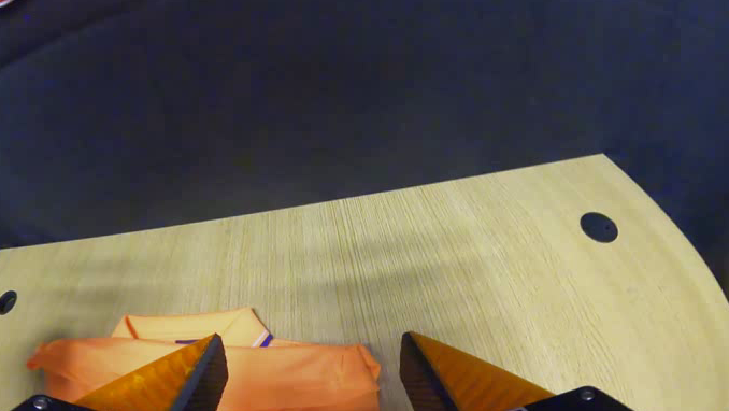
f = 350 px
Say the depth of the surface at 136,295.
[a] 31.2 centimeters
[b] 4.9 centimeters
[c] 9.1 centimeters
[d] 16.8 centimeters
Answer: [a]
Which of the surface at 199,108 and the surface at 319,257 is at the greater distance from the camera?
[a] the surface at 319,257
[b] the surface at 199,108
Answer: [a]
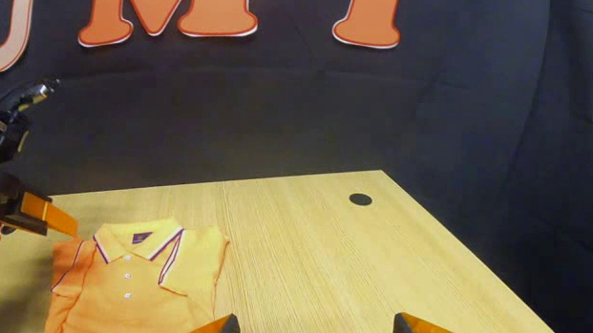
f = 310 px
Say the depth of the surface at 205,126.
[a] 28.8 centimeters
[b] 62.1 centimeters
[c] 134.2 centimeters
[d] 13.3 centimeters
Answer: [b]
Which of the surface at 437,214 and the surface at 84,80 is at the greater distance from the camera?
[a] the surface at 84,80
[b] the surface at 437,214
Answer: [b]
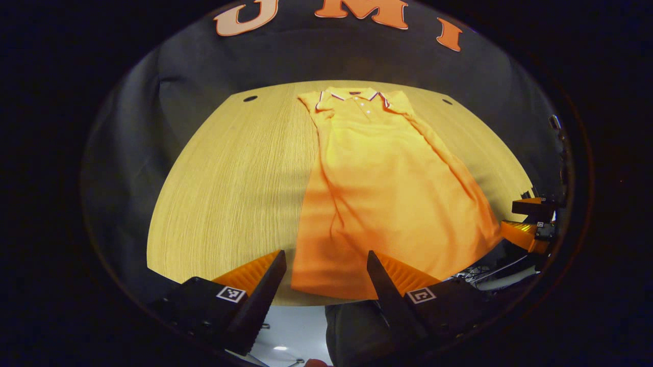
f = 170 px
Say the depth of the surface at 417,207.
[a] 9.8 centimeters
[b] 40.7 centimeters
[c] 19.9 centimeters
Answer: [c]
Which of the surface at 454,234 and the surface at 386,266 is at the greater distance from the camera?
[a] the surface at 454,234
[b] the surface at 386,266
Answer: [a]
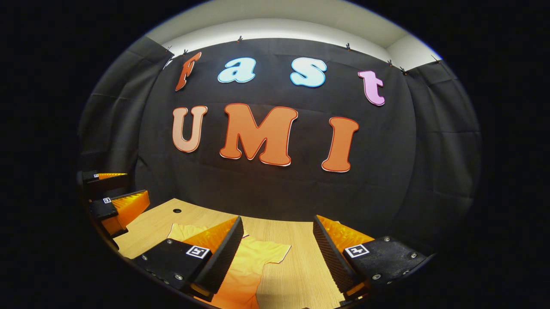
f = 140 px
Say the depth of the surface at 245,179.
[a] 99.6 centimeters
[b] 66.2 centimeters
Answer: [b]
